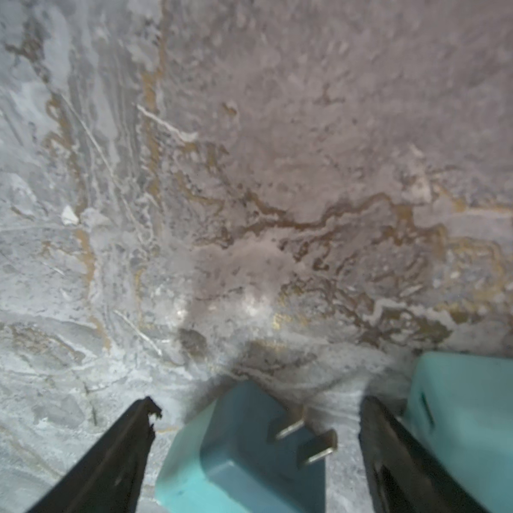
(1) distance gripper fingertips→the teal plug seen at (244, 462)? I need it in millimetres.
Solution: 16 mm
